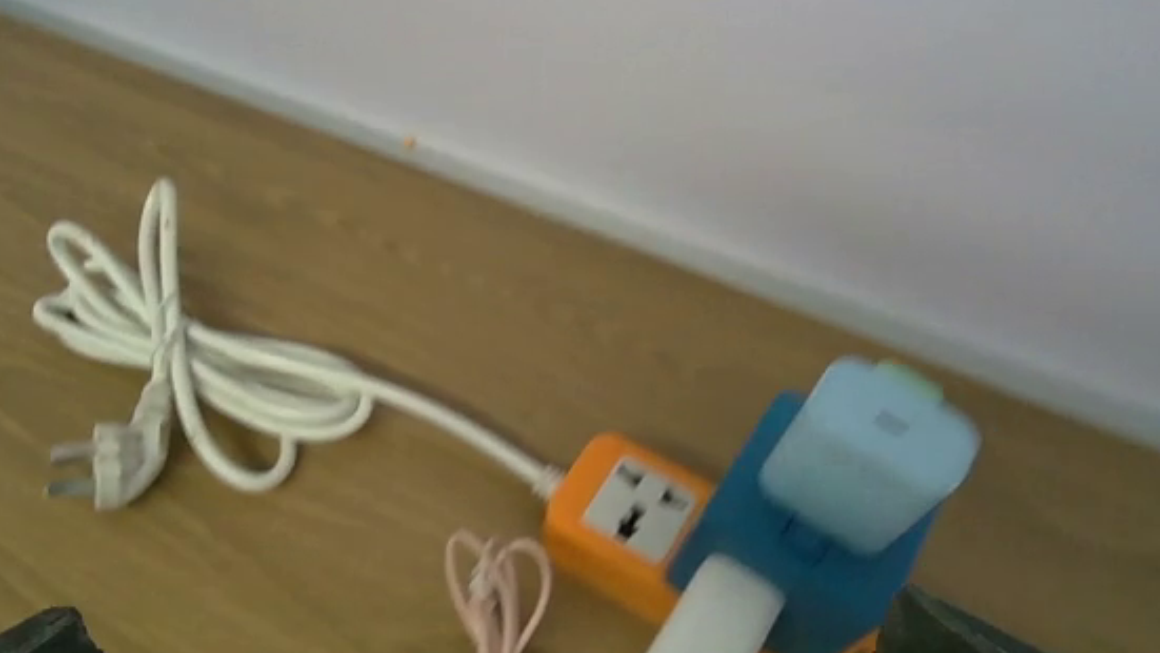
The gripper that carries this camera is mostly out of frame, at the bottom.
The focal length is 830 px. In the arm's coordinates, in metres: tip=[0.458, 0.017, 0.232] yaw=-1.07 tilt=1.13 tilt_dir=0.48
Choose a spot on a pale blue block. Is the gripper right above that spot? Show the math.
Pale blue block: pixel (868, 445)
Going straight down, the gripper lands: below the picture
Error right in the picture ≈ 0.098 m
Error up in the picture ≈ 0.080 m
Picture right, in the arm's axes = (cos(yaw), sin(yaw)) = (cos(-1.07), sin(-1.07)) = (0.480, -0.877)
Picture up, in the arm's axes = (-sin(yaw), cos(yaw)) = (0.877, 0.480)
Move = error right × picture right + error up × picture up = 0.098 × (0.480, -0.877) + 0.080 × (0.877, 0.480) = (0.117, -0.048) m
New position = tip + move = (0.458, 0.017) + (0.117, -0.048) = (0.575, -0.031) m
Length of the move = √(0.117² + (-0.048)²) = 0.126 m
Lined up (within 0.02 m)? 0.126 ≥ 0.02, so no
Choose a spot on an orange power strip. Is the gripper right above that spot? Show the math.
Orange power strip: pixel (626, 508)
Going straight down, the gripper lands: below the picture
Error right in the picture ≈ 0.057 m
Error up in the picture ≈ 0.118 m
Picture right, in the arm's axes = (cos(yaw), sin(yaw)) = (cos(-1.07), sin(-1.07)) = (0.480, -0.877)
Picture up, in the arm's axes = (-sin(yaw), cos(yaw)) = (0.877, 0.480)
Move = error right × picture right + error up × picture up = 0.057 × (0.480, -0.877) + 0.118 × (0.877, 0.480) = (0.131, 0.007) m
New position = tip + move = (0.458, 0.017) + (0.131, 0.007) = (0.589, 0.024) m
Length of the move = √(0.131² + 0.007²) = 0.131 m
Lined up (within 0.02 m)? 0.131 ≥ 0.02, so no
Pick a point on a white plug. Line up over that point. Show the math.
White plug: pixel (708, 649)
Going straight down, the gripper lands: below the picture
Error right in the picture ≈ 0.067 m
Error up in the picture ≈ 0.050 m
Picture right, in the arm's axes = (cos(yaw), sin(yaw)) = (cos(-1.07), sin(-1.07)) = (0.480, -0.877)
Picture up, in the arm's axes = (-sin(yaw), cos(yaw)) = (0.877, 0.480)
Move = error right × picture right + error up × picture up = 0.067 × (0.480, -0.877) + 0.050 × (0.877, 0.480) = (0.076, -0.035) m
New position = tip + move = (0.458, 0.017) + (0.076, -0.035) = (0.534, -0.018) m
Length of the move = √(0.076² + (-0.035)²) = 0.084 m
Lined up already (within 0.02 m)? 0.084 ≥ 0.02, so no
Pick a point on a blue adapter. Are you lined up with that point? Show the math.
Blue adapter: pixel (773, 544)
Going straight down, the gripper lands: below the picture
Error right in the picture ≈ 0.087 m
Error up in the picture ≈ 0.076 m
Picture right, in the arm's axes = (cos(yaw), sin(yaw)) = (cos(-1.07), sin(-1.07)) = (0.480, -0.877)
Picture up, in the arm's axes = (-sin(yaw), cos(yaw)) = (0.877, 0.480)
Move = error right × picture right + error up × picture up = 0.087 × (0.480, -0.877) + 0.076 × (0.877, 0.480) = (0.108, -0.040) m
New position = tip + move = (0.458, 0.017) + (0.108, -0.040) = (0.566, -0.023) m
Length of the move = √(0.108² + (-0.040)²) = 0.115 m
Lined up (within 0.02 m)? 0.115 ≥ 0.02, so no
